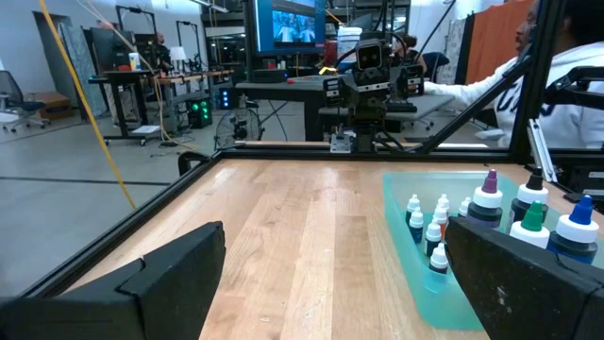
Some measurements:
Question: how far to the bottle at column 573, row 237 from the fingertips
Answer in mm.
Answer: 277

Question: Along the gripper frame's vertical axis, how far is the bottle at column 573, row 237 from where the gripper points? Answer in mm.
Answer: 88 down

